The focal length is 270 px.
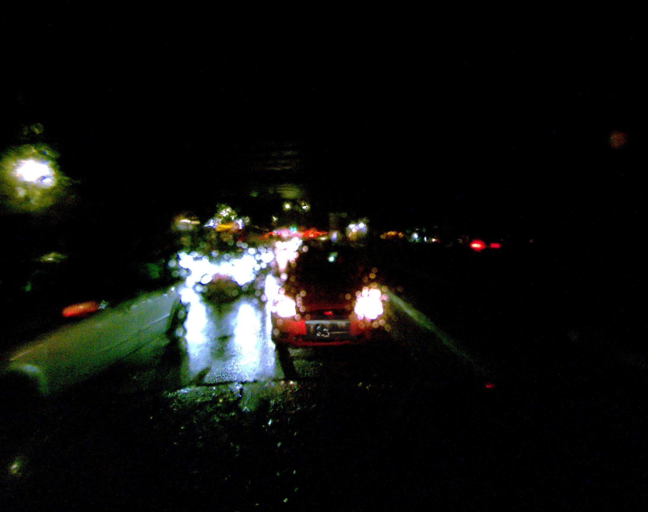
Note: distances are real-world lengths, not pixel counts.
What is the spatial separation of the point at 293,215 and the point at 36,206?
67176 mm

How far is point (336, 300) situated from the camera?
380 cm

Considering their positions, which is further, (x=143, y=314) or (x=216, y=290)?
(x=216, y=290)

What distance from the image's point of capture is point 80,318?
2.76m

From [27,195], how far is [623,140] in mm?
16973

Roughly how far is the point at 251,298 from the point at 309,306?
490 centimetres

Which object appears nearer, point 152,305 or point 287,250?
point 152,305

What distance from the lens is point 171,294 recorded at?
168 inches

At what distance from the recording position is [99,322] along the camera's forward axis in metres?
2.80

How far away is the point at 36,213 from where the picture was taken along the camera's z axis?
11187 mm

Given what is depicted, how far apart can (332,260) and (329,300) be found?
1.43 m

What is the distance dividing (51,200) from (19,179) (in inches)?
54.8

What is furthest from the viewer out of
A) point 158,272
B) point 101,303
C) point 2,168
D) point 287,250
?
point 287,250

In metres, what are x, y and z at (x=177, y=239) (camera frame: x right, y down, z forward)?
(-11.85, -1.33, 21.83)

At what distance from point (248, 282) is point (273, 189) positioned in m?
11.2

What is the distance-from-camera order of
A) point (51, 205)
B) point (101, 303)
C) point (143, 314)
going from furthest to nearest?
1. point (51, 205)
2. point (143, 314)
3. point (101, 303)

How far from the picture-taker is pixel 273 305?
4092mm

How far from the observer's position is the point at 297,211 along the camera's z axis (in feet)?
242

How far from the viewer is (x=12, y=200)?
10256mm

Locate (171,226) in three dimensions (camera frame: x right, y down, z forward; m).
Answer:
(-11.96, -2.32, 21.08)

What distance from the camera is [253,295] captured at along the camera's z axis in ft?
28.1

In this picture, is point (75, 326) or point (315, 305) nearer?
point (75, 326)

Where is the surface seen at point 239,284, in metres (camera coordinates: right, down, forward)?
(-2.63, 0.86, 8.39)
